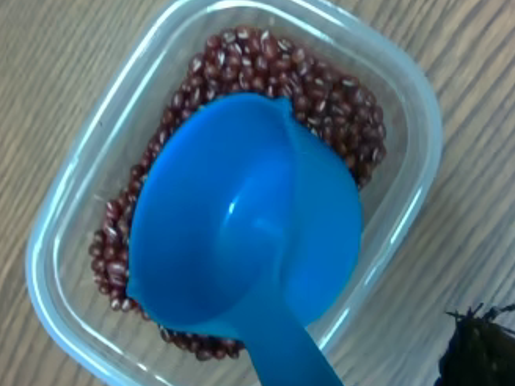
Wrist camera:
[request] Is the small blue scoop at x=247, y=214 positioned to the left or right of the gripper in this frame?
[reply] right
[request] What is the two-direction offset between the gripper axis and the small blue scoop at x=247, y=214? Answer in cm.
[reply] right by 1.5 / down by 2.1
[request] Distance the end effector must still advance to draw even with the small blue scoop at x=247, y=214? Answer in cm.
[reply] 8.1
